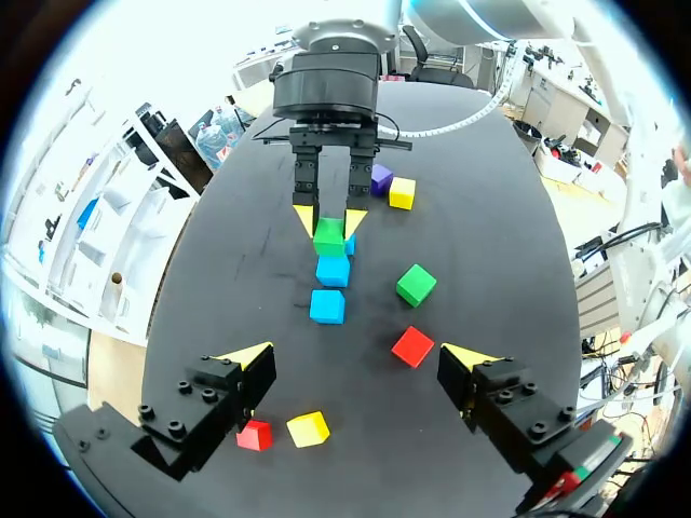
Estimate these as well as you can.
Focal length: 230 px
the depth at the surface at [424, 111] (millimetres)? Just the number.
419

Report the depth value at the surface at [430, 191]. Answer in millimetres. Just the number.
313

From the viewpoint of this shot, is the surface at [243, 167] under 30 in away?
Yes.

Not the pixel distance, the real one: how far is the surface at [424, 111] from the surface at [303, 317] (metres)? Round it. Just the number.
0.49

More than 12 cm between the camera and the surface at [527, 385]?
No.

